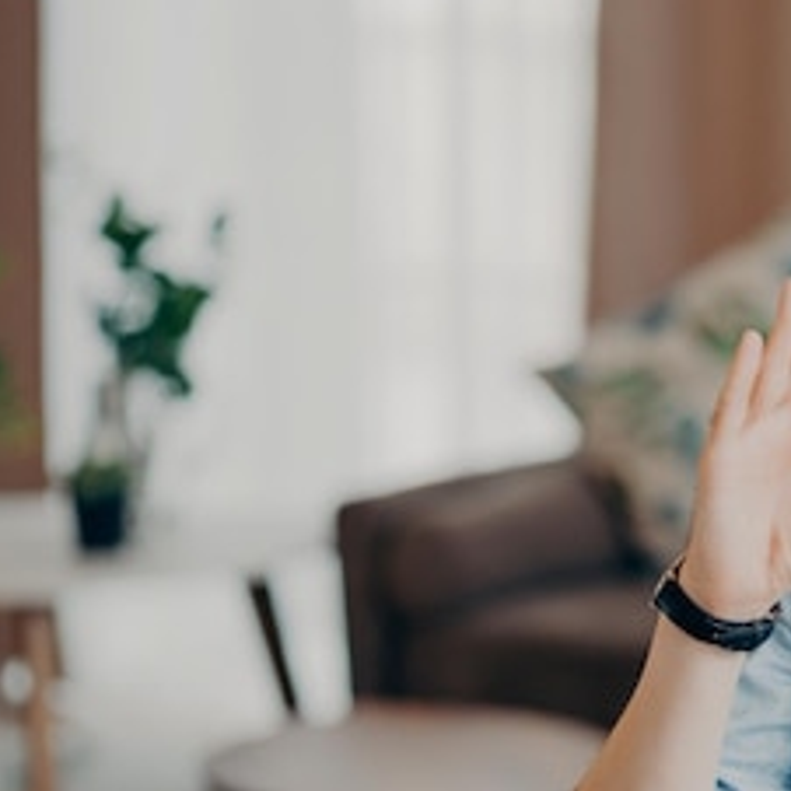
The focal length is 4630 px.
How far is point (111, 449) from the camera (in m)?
5.343
